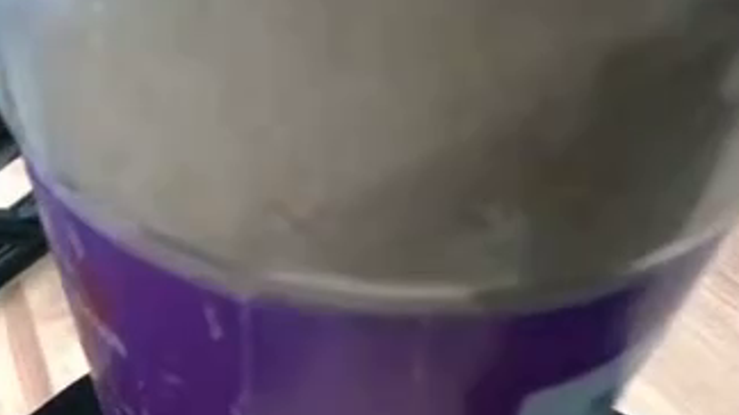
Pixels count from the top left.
In the real scene, the jar at [375, 290] and the spot at [137, 409] are separated by 0.026 m, point to point.
The segment joining the spot at [268, 149] and the spot at [297, 21] has a length of 0.008 m.
Measured point to point, the spot at [409, 261] and the spot at [366, 165] are 0.008 m apart.
Measured in 3D, the distance from the spot at [539, 153] to the spot at [546, 17] is 0.008 m.
